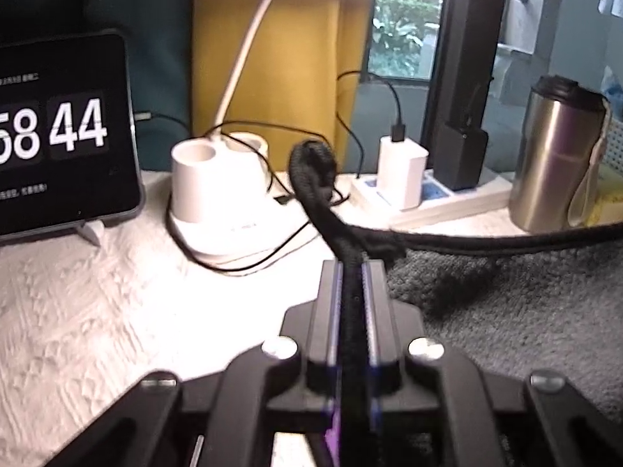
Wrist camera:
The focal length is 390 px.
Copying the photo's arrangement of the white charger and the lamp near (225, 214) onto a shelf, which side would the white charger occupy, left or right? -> Right
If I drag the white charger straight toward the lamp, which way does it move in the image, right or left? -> Left
